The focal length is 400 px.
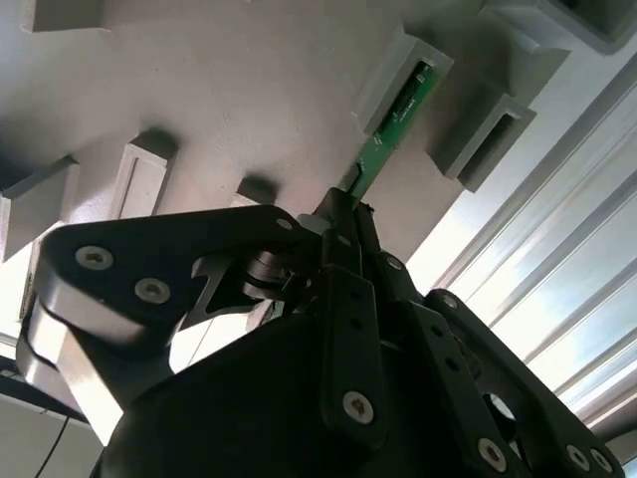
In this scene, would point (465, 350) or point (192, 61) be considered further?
point (192, 61)

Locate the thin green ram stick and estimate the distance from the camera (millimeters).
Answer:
(390, 133), 154 millimeters

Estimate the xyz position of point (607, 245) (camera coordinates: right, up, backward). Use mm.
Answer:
(148, -5, -199)

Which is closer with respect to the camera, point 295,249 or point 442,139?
point 295,249

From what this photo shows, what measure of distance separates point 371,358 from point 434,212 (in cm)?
12.4

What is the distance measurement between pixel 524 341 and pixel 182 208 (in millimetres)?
209

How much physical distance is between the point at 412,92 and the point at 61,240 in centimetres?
12.0

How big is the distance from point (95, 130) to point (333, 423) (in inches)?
6.48

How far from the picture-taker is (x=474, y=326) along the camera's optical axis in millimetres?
115

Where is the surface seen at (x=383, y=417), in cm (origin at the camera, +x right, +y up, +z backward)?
(1.1, -3.1, -6.6)

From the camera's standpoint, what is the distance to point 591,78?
15.9 centimetres

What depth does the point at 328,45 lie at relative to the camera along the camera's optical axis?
0.150 m

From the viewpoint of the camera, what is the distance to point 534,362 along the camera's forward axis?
24.5cm

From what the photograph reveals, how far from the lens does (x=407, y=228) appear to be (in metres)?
0.192

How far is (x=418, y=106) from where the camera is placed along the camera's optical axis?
0.143 meters

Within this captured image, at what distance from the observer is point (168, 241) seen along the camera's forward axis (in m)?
0.089

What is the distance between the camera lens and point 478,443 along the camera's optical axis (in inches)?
2.66

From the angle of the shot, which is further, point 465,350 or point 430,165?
point 430,165
